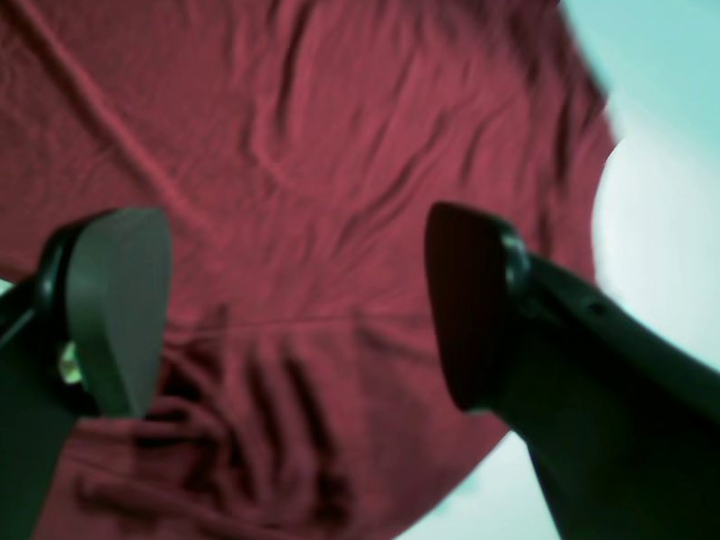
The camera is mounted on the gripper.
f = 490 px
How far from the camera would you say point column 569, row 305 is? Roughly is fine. 3 inches.
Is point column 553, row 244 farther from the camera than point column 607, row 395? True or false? True.
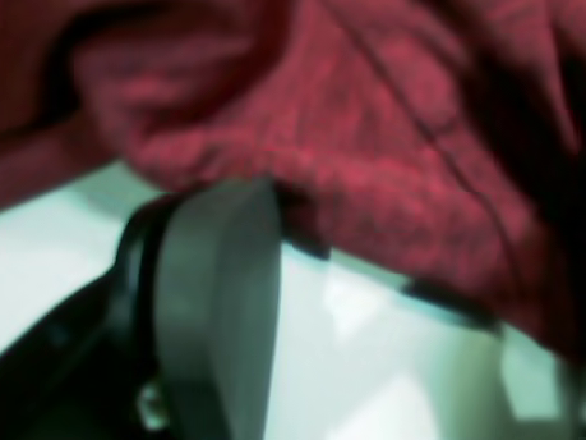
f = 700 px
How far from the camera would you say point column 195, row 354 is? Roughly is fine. 3 inches.
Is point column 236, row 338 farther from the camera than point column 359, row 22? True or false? False.
